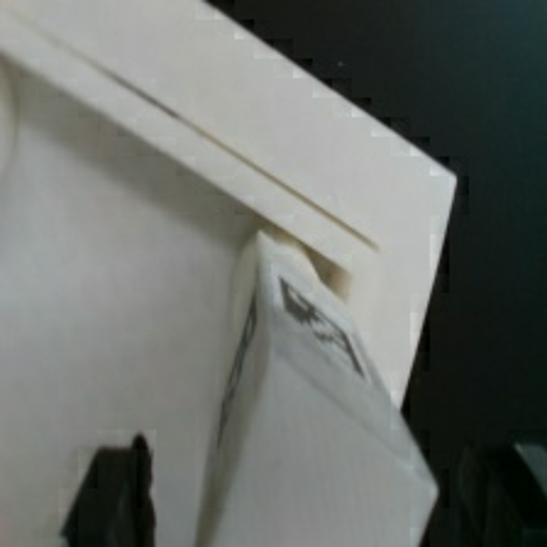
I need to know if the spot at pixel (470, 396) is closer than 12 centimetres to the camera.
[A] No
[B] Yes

[A]

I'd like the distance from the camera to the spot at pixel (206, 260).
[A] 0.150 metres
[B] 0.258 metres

[A]

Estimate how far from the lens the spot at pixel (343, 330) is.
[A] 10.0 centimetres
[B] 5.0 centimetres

[A]

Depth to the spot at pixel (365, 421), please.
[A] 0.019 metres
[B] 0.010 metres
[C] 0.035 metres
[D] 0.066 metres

[D]

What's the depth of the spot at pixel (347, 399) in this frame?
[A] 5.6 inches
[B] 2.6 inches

[B]

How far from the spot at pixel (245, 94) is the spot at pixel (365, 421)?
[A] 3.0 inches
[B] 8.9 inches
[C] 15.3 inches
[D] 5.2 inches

[A]

